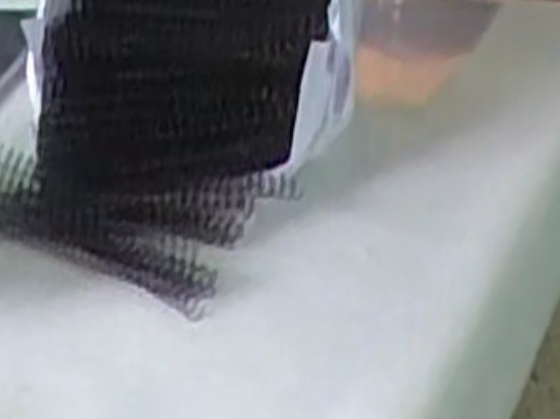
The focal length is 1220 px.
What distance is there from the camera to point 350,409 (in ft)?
1.848

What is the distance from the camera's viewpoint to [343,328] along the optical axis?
2.000 ft

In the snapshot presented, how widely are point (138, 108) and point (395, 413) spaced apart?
0.247 meters

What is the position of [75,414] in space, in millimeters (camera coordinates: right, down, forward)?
(-95, 96, 560)

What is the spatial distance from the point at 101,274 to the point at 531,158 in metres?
0.265

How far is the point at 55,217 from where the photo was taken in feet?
2.202

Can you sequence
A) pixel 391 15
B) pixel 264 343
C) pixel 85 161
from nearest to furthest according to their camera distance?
pixel 264 343
pixel 85 161
pixel 391 15

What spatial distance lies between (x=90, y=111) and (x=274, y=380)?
22.8cm

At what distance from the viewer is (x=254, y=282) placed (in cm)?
64.2

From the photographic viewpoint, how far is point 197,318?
0.624m

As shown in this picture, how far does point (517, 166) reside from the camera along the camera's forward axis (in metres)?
0.730

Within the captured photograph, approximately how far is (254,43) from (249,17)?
0.021 metres

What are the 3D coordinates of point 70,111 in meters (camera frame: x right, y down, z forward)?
(-0.125, -0.059, 0.726)

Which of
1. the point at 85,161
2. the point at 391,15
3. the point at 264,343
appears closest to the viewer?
the point at 264,343

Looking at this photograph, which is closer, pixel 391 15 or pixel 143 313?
pixel 143 313

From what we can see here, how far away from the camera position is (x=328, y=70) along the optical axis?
684 mm

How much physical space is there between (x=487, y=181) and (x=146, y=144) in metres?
0.196

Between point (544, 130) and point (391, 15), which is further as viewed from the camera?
point (391, 15)

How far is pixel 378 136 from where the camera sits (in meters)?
0.745

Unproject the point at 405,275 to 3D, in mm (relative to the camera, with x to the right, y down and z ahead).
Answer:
(65, 35, 644)

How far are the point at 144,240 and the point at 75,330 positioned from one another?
71 mm

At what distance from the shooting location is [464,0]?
0.931m
